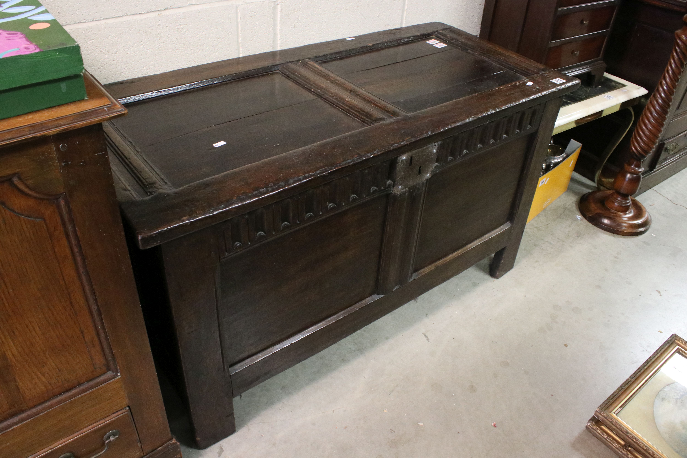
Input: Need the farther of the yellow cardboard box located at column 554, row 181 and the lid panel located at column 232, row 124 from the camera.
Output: the yellow cardboard box
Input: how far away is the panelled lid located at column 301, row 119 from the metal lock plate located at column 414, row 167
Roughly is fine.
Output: about 0.3 m
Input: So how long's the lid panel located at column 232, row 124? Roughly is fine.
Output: about 0.5 m
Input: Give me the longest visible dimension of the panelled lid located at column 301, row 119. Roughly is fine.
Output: about 1.1 m
